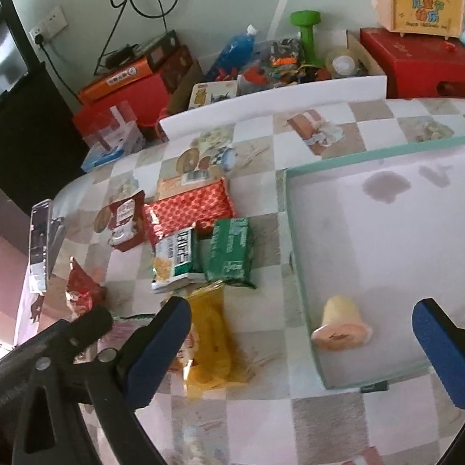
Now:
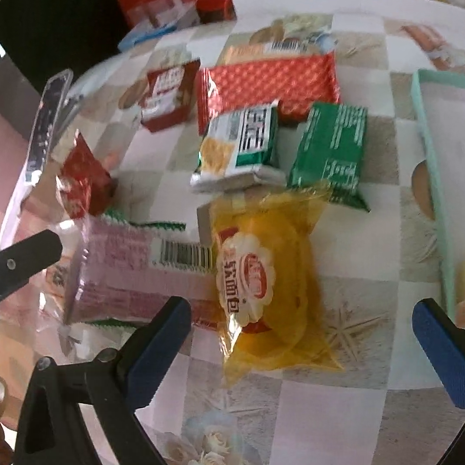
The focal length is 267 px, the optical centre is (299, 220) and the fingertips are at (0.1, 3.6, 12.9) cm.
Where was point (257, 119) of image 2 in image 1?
[183, 240]
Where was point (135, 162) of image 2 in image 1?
[115, 274]
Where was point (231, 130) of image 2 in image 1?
[168, 250]
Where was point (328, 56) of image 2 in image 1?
[222, 180]
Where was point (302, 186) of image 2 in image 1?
[213, 281]
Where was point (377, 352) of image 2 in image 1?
[278, 375]
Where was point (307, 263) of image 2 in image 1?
[223, 326]
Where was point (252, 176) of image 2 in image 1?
[186, 279]
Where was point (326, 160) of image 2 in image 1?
[224, 262]
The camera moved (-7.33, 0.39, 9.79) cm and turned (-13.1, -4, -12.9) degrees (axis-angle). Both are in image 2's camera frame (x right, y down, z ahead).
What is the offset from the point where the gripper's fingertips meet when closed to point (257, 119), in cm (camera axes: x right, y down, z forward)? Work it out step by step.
In image 1: (183, 240)
Lens distortion: too large to triangulate
Depth: about 17.9 cm
Right of the camera: about -3.0 cm
Down from the camera: about -7.2 cm
Offset = (right, down, depth) - fingertips = (-3.0, -7.2, 17.9) - (0.1, 3.6, 12.9) = (-3.1, -10.8, 5.0) cm
Would closing now pinch that exact spot? no
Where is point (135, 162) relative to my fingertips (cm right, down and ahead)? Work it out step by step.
In image 1: (115, 274)
Lens distortion: too large to triangulate
Depth: about 21.2 cm
Right of the camera: about -15.4 cm
Down from the camera: about -5.5 cm
Offset = (right, down, depth) - fingertips = (-15.4, -5.5, 21.2) - (0.1, 3.6, 12.9) = (-15.5, -9.1, 8.3) cm
Would closing now pinch that exact spot? no
